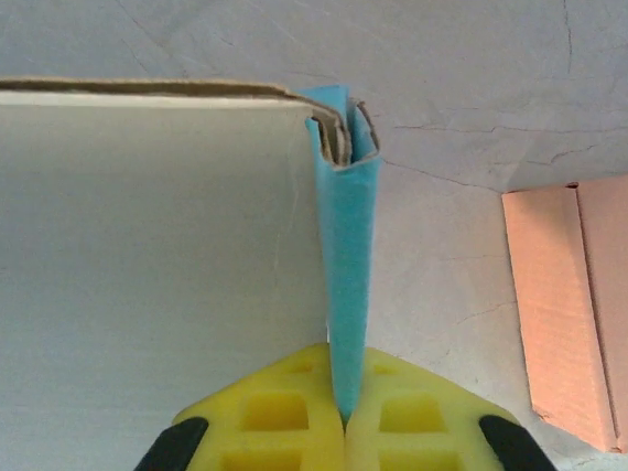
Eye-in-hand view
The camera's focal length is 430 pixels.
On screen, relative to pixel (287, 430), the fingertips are higher.
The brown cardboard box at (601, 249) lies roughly 121 millimetres from the fingertips.
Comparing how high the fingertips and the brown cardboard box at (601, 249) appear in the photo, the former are lower.
